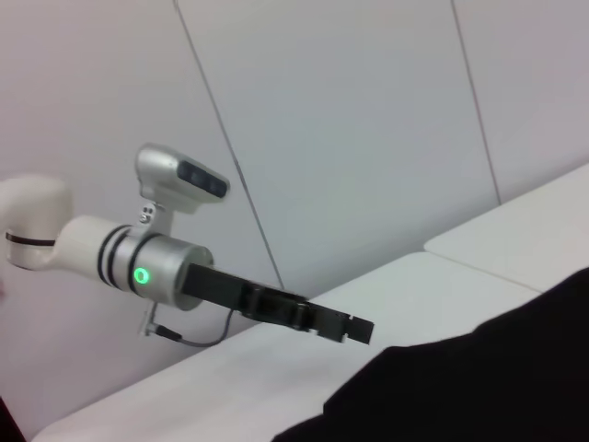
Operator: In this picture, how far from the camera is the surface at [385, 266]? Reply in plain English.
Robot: Maybe 85.7 cm.
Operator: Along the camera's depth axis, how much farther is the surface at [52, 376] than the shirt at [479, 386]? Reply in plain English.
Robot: Estimated 30.4 cm.
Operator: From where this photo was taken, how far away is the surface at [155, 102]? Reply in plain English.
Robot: Roughly 78.5 cm from the viewpoint.
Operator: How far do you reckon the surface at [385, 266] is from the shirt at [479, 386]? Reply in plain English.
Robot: It comes to 35.2 cm.
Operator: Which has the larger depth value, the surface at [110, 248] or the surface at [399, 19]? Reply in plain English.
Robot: That's the surface at [399, 19].
